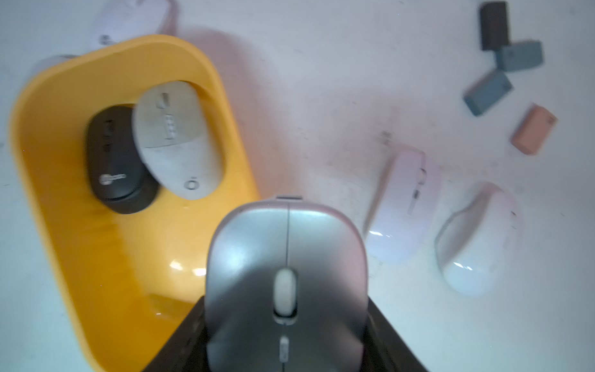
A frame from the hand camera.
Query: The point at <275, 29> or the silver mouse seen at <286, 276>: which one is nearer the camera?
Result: the silver mouse seen at <286, 276>
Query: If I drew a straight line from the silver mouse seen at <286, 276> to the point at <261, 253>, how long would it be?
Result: 1.2 cm
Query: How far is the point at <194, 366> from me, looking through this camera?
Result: 6.8 cm
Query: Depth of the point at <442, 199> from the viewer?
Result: 25.7 cm
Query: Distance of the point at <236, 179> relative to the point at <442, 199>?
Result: 23.5 cm
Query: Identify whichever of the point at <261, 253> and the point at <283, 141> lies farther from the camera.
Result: the point at <283, 141>
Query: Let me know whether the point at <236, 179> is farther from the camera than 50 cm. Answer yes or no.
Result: no
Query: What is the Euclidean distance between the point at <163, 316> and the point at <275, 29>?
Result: 31.2 cm
